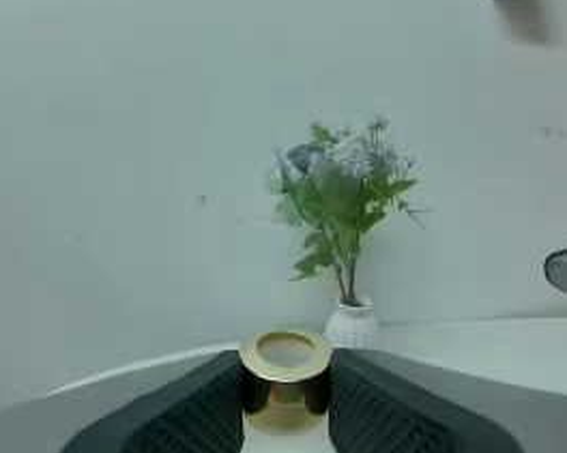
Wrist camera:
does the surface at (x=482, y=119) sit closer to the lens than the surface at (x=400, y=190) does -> No.
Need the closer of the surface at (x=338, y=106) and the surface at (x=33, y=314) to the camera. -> Going with the surface at (x=338, y=106).
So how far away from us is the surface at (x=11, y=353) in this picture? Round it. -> I'd say 60 cm.
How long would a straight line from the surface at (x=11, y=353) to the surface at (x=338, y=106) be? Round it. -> About 86 cm apart.
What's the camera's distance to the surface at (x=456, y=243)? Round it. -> I'd say 47 cm.
